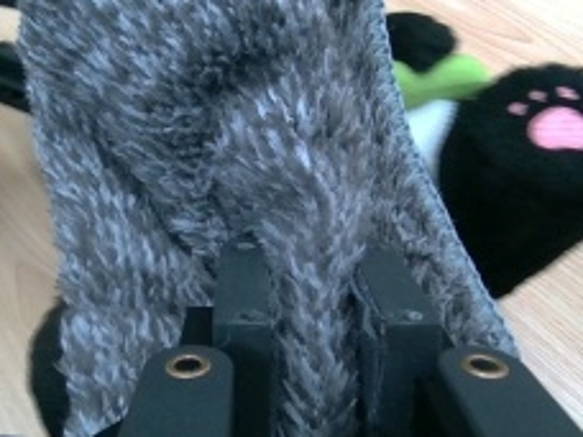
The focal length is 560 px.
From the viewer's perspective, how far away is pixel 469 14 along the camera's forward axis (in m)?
0.33

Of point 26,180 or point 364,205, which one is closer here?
point 364,205

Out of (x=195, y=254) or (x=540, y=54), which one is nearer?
(x=195, y=254)

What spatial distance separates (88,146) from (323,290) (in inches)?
2.16

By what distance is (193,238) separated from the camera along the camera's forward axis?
0.11 meters

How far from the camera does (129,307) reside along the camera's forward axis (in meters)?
0.11

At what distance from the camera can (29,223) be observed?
0.927 ft

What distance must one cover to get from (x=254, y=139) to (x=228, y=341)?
37 millimetres

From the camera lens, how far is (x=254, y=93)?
0.10 metres

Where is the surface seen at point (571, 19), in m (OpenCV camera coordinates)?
(0.154, -0.110, 0.322)

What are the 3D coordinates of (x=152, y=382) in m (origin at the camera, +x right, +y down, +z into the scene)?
(-0.017, 0.020, 0.065)

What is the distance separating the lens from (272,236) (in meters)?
0.10

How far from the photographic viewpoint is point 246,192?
0.320ft

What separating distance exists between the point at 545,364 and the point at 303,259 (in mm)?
169

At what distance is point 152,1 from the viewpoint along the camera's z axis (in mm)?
97

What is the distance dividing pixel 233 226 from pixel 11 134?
0.897 ft

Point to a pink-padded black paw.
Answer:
[556,162]

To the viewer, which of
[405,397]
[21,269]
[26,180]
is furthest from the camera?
[26,180]

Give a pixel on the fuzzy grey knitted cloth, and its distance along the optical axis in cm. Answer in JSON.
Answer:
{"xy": [228, 131], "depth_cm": 10.0}
